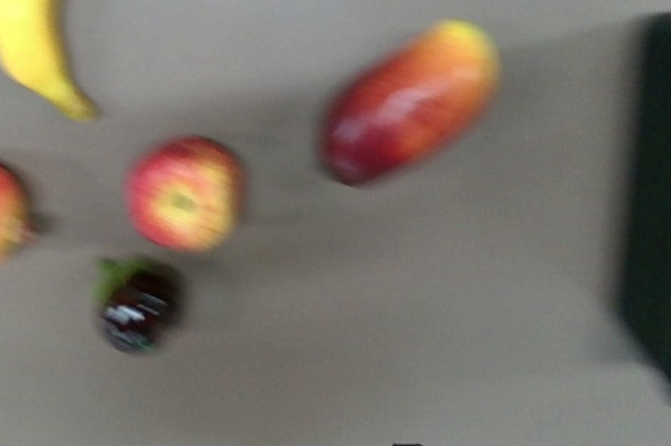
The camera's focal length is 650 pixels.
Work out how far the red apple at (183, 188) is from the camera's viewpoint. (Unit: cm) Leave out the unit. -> 38.8
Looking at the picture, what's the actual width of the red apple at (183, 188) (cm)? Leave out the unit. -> 7.1
